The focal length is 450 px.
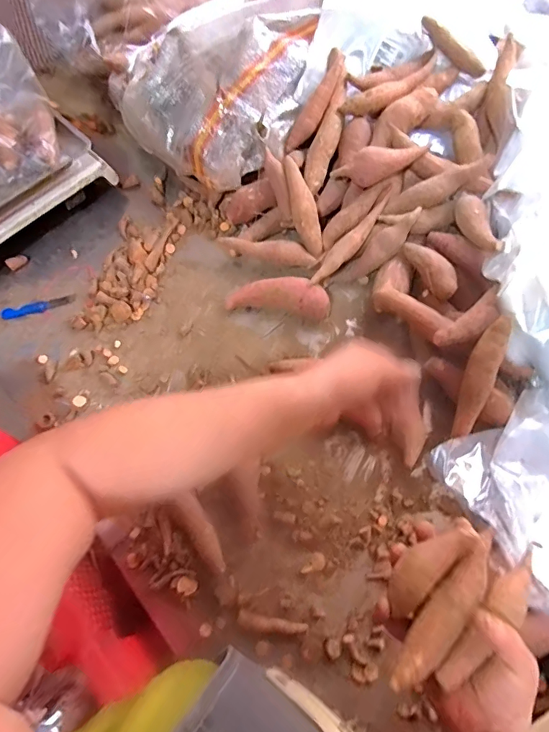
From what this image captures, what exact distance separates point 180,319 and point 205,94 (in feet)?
1.093

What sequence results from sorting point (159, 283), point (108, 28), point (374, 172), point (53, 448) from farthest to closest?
point (108, 28), point (159, 283), point (374, 172), point (53, 448)

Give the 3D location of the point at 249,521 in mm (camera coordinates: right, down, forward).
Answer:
(-30, 188, 551)

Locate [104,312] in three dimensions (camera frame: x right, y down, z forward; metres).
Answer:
(-0.258, -0.081, 0.680)

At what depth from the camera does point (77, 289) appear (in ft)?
2.330

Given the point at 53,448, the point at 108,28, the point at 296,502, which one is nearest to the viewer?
the point at 53,448

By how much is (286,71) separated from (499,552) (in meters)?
0.705

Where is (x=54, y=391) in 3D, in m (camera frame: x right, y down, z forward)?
(-0.314, 0.037, 0.646)

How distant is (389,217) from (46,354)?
545 millimetres

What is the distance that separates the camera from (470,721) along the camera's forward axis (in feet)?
1.105

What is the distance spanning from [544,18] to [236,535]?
3.032ft

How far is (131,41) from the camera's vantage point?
2.630 ft

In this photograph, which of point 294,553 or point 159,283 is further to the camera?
point 159,283

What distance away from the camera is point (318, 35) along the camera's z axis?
662mm

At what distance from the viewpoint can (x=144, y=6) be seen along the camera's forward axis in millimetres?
768

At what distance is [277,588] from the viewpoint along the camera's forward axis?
53.2cm

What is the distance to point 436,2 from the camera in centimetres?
69.3

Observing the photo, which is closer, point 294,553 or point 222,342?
point 294,553

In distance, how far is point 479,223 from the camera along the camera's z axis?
58.2 cm

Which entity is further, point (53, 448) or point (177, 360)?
point (177, 360)

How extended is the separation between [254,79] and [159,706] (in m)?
0.732

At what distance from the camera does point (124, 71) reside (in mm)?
740

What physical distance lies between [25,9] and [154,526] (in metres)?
0.967
